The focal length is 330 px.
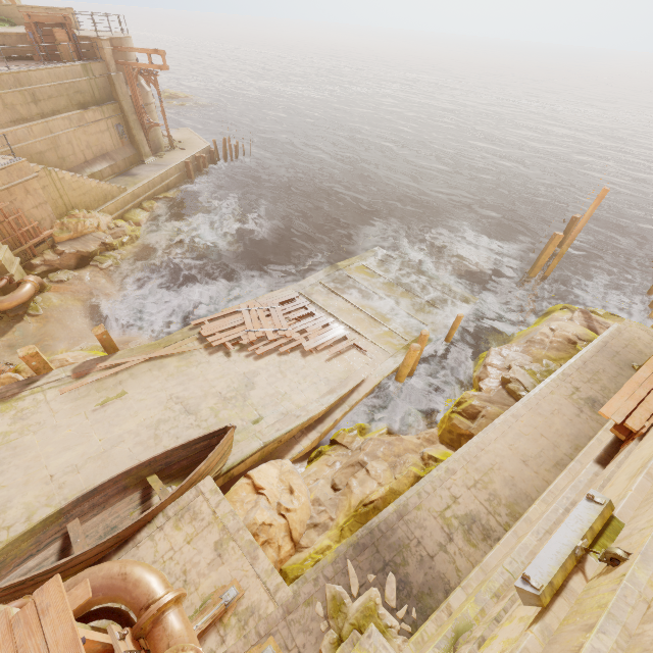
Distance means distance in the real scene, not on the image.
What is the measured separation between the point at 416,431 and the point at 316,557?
18.6 feet

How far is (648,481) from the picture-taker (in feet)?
13.6

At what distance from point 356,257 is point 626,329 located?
1272cm

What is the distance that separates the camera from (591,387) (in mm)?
9602

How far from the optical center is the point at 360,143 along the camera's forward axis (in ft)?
135

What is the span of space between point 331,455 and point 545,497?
215 inches

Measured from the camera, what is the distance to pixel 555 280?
68.4 ft

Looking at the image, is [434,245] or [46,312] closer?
[46,312]

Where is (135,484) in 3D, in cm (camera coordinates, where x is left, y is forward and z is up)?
(452, 771, -372)

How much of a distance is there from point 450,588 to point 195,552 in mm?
4731

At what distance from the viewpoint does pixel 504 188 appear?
32.7 metres

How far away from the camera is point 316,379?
1189cm

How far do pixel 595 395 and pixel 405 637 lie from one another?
27.0ft

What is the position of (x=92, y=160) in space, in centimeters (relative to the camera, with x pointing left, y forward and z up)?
(1489, 2077, 1055)

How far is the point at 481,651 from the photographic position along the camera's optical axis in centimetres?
402

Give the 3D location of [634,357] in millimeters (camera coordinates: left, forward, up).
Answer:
(-10011, 10625, -1013)

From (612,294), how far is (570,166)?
28895 mm

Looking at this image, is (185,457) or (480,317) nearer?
(185,457)

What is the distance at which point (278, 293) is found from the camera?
51.5ft

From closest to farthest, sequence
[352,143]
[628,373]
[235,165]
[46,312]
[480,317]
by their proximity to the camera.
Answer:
[628,373] < [46,312] < [480,317] < [235,165] < [352,143]

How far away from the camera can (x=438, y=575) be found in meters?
6.05

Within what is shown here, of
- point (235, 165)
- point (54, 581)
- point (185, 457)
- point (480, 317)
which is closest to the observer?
point (54, 581)

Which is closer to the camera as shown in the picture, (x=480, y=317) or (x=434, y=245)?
(x=480, y=317)
